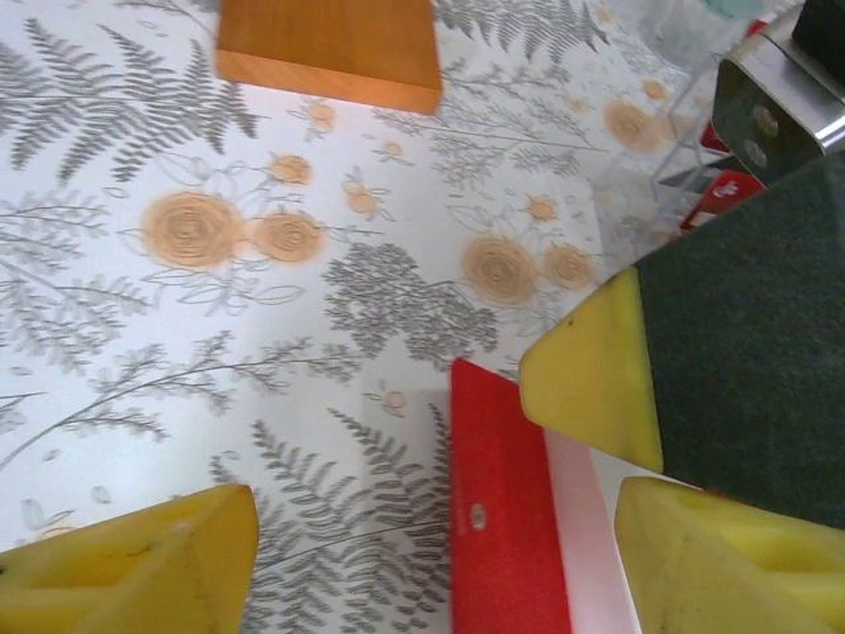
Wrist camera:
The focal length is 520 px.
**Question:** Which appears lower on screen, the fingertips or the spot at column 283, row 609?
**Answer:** The spot at column 283, row 609

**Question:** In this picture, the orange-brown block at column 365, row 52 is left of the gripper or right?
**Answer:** Left

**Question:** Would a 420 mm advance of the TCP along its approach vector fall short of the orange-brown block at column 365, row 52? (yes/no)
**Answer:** No

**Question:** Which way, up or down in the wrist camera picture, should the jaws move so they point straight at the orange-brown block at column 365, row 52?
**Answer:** Up

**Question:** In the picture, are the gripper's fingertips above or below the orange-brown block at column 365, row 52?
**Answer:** Below

